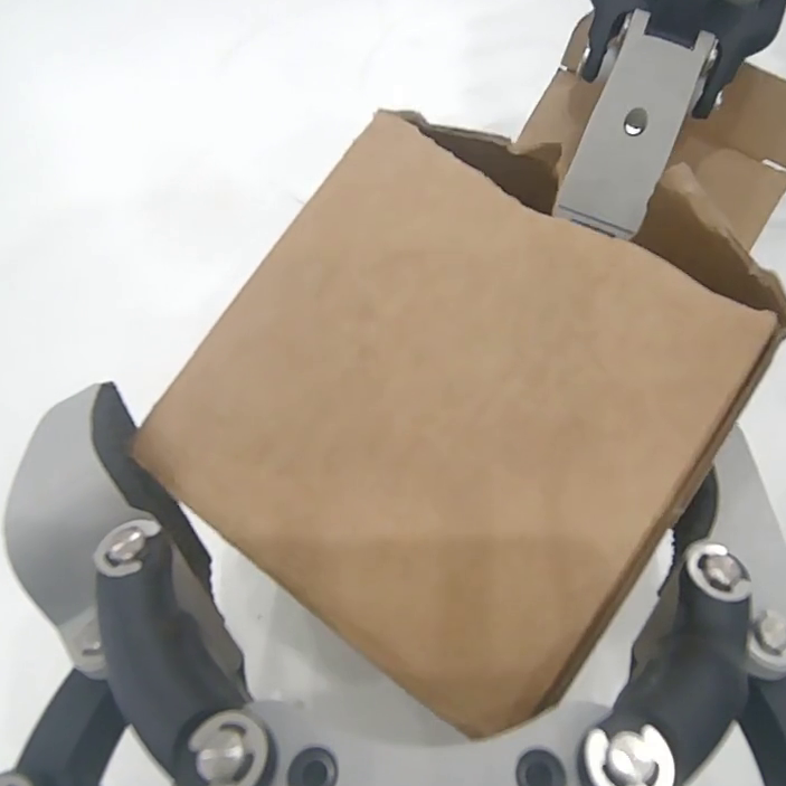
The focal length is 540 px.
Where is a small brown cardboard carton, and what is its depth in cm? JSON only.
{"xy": [457, 407], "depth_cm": 9.7}
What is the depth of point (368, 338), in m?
0.103
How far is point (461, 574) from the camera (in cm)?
9.2
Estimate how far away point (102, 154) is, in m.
0.264
